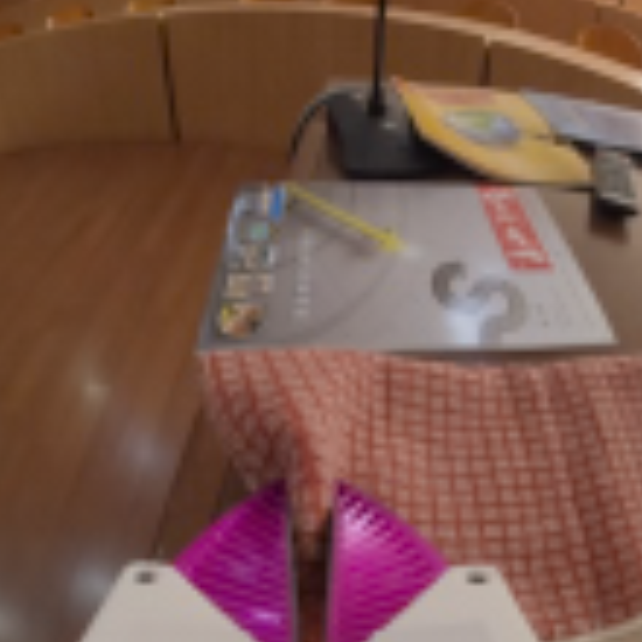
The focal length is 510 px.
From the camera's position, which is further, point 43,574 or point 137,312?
point 137,312

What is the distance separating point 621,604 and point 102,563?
1.26 m

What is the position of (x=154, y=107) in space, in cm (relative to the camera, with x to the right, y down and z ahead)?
(-95.5, -121.0, 263.7)

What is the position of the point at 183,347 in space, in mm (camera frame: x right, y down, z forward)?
(-460, 91, 1677)

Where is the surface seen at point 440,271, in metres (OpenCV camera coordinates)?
(0.088, -0.036, 0.366)

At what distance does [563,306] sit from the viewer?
1.105ft

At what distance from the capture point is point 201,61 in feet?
7.84

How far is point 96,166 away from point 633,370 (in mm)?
2910

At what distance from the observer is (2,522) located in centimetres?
115.2

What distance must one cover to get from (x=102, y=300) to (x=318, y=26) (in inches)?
60.66

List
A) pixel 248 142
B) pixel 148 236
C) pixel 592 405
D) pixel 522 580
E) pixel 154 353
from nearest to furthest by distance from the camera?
pixel 522 580, pixel 592 405, pixel 154 353, pixel 148 236, pixel 248 142

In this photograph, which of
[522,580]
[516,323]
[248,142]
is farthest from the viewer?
[248,142]

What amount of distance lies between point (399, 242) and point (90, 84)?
2.90 m

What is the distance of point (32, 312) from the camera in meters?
1.77

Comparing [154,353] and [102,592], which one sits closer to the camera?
[102,592]

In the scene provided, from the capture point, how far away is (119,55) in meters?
2.42

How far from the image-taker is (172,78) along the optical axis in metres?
2.50

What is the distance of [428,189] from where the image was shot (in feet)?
1.48

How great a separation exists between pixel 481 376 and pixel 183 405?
1.34 meters

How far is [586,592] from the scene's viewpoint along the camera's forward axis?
184 millimetres

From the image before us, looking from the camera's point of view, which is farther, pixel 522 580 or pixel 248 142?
pixel 248 142

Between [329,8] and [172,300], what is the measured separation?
1520 mm

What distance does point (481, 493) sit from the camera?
0.23 meters
